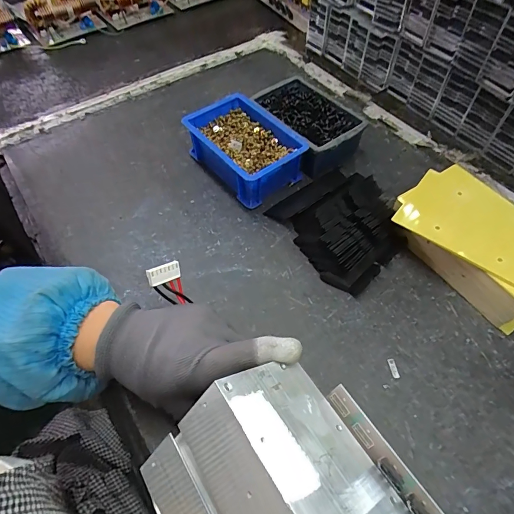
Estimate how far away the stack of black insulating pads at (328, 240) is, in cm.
43.3
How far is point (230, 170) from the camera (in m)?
0.455
